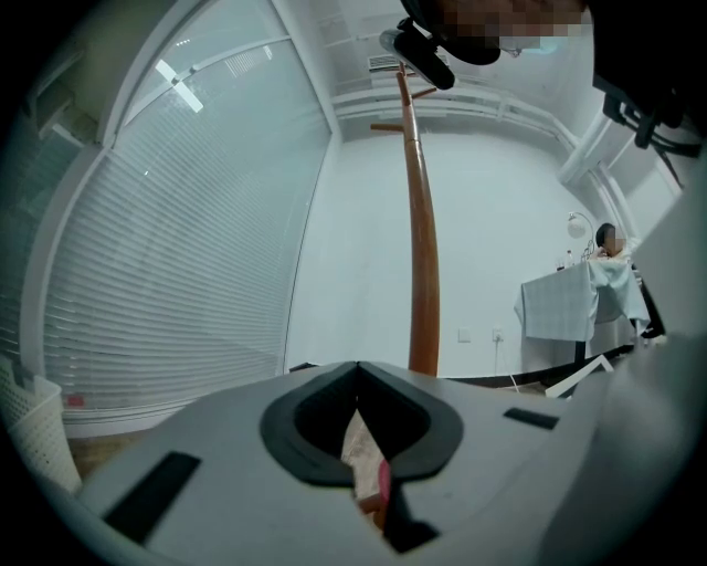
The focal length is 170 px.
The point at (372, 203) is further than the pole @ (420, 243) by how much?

~1032 mm

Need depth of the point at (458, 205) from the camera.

~1035 mm

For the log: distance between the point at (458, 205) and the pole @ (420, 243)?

~1215 mm

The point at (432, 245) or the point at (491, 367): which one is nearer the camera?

the point at (432, 245)

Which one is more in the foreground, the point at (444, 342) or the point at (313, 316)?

the point at (444, 342)

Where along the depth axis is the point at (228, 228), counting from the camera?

~547 mm

